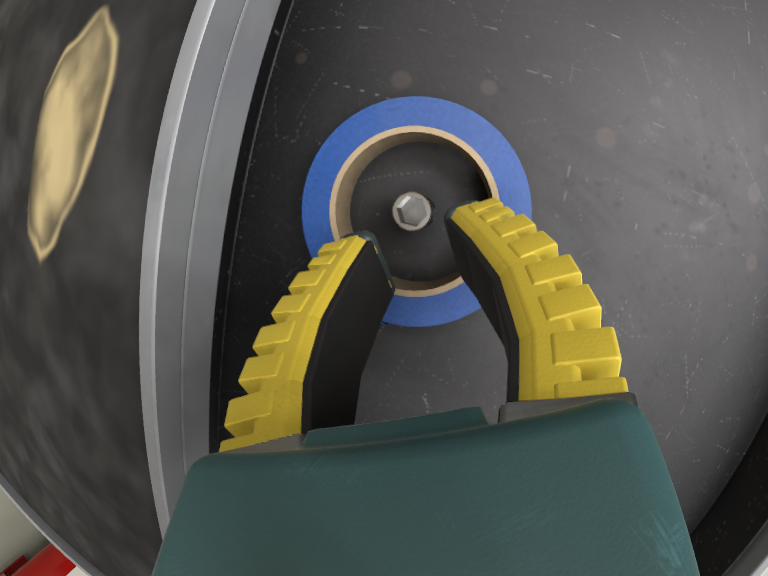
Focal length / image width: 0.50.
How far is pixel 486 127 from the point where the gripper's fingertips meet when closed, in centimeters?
7.5

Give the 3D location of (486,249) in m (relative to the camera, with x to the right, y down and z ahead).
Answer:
(0.028, -0.011, 0.103)

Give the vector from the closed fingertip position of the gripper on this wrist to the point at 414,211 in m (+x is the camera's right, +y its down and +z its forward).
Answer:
(0.003, -0.027, 0.048)

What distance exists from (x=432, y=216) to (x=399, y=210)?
0.02 m

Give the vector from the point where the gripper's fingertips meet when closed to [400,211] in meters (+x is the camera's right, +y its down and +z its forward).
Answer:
(-0.004, -0.026, 0.045)

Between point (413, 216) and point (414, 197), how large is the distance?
0.02m

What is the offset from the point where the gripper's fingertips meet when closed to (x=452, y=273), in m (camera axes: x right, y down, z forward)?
(0.024, 0.004, 0.064)

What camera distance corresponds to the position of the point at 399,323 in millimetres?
189

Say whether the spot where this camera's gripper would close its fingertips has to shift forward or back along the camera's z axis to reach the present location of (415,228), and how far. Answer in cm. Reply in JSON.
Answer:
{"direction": "forward", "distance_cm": 3.6}

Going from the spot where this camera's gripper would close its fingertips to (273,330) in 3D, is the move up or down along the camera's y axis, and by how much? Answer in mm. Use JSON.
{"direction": "down", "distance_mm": 23}

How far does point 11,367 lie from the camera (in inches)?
6.37

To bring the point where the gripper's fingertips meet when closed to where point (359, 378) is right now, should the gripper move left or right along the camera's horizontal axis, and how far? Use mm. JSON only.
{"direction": "left", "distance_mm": 20}

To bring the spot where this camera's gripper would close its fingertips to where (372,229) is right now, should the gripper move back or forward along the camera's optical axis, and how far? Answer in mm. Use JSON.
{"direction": "forward", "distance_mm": 68}

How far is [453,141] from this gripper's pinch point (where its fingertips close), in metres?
0.07

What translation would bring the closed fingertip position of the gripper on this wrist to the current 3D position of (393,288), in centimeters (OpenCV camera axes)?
(-0.9, 1.2, 0.9)

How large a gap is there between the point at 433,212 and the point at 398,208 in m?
0.02

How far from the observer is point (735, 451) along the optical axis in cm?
18.2

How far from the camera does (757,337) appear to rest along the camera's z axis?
0.17 meters

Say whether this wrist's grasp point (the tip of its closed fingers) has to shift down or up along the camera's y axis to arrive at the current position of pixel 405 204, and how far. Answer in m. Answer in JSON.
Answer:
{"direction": "up", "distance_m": 0.030}

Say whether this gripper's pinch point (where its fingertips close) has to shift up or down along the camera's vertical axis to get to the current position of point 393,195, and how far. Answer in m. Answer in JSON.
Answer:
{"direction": "up", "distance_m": 0.038}
